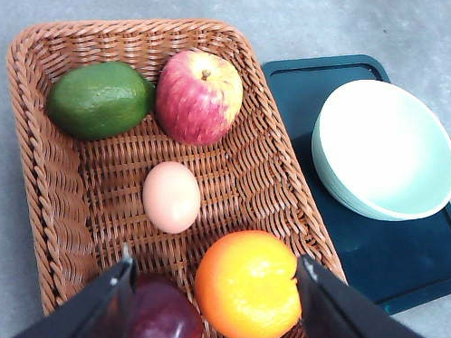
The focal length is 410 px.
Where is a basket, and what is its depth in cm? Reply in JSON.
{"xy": [37, 180], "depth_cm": 26.9}
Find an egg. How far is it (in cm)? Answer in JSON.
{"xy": [170, 196], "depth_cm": 30.6}
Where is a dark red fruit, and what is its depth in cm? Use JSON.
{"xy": [156, 332], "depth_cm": 24.5}
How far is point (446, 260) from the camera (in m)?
0.41
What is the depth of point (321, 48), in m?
0.49
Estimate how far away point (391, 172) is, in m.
0.42
